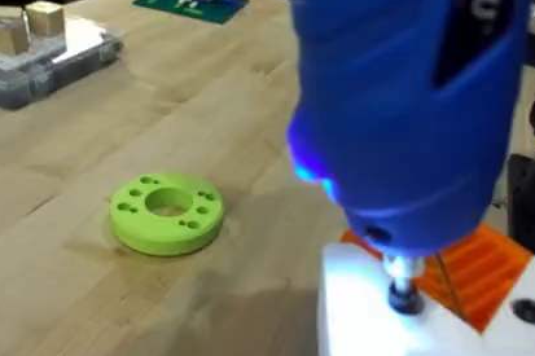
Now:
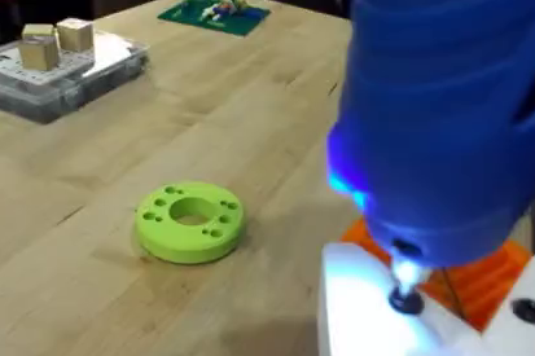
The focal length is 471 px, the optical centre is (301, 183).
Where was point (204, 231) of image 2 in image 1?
[180, 222]
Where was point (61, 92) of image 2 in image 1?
[30, 78]
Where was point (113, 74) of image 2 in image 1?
[85, 60]
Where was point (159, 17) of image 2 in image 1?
[134, 3]
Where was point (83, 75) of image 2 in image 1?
[54, 61]
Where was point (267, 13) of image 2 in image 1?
[245, 2]
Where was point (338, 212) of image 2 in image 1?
[319, 204]
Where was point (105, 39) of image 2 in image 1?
[77, 24]
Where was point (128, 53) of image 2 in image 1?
[102, 39]
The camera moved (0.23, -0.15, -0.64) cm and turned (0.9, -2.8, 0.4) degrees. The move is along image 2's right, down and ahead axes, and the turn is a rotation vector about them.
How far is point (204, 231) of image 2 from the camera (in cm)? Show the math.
In image 1: (180, 222)
Lens distortion: small
Corrected for the turn = (180, 222) rotated by (-0.9, 2.8, -0.4) degrees = (204, 230)
Shift in y = 230 - 231 = -1 px, too small to triangulate
Depth ≈ 37.2 cm
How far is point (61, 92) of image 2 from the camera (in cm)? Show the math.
In image 1: (30, 78)
Lens distortion: small
Corrected for the turn = (30, 78) rotated by (-0.9, 2.8, -0.4) degrees = (60, 90)
Shift in y = 90 - 92 = -2 px, too small to triangulate
Depth ≈ 50.3 cm
